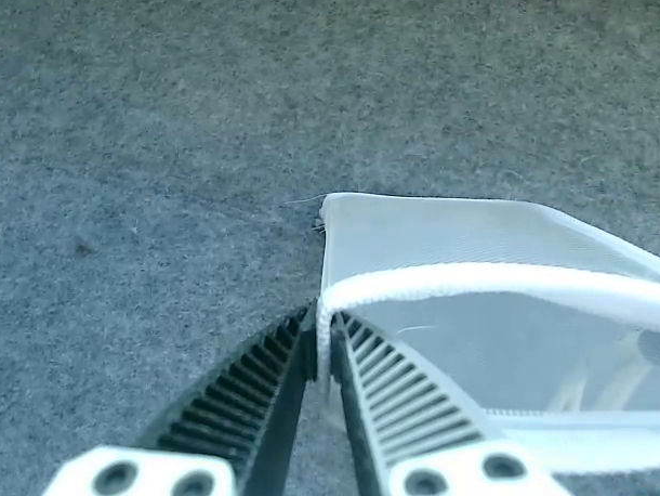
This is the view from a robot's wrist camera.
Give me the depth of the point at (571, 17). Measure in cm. Approximately 32.7 cm.
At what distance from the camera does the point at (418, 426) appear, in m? 0.082 m from the camera.
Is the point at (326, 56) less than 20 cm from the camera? no
